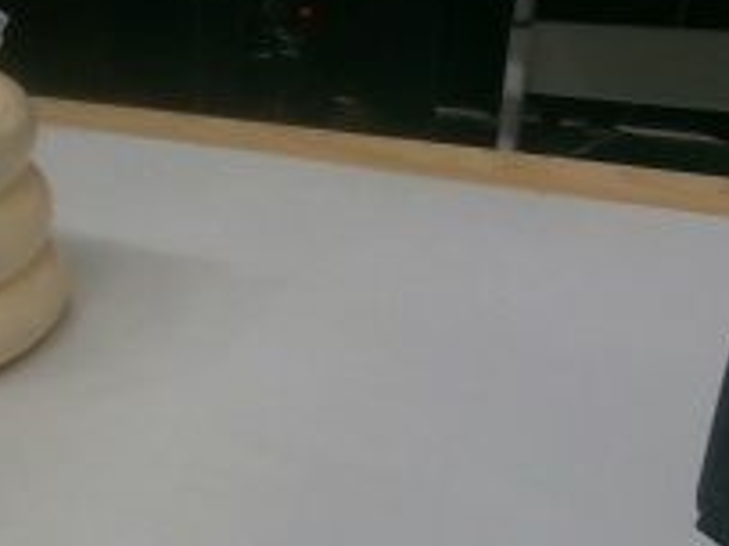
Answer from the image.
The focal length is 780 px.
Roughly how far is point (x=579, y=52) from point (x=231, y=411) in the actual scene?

Roughly 63.2 inches in a straight line.

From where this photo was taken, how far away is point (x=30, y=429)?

9.8 inches.

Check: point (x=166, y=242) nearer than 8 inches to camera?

no

